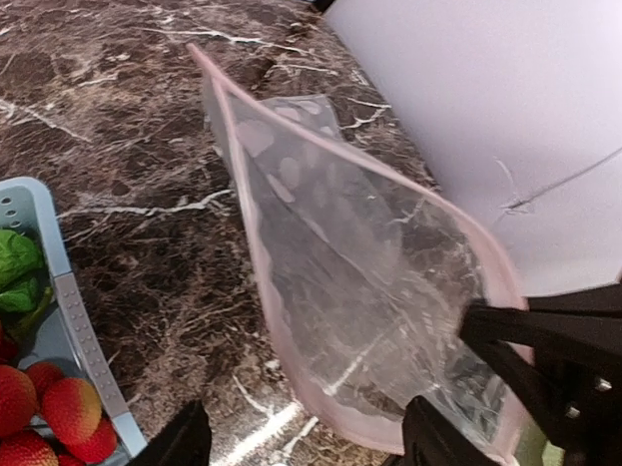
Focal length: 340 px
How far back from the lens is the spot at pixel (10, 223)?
That's 16.3 centimetres.
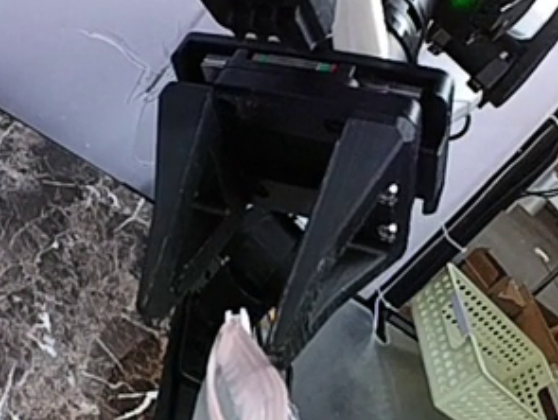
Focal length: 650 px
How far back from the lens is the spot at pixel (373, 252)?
That's 22.9 centimetres.
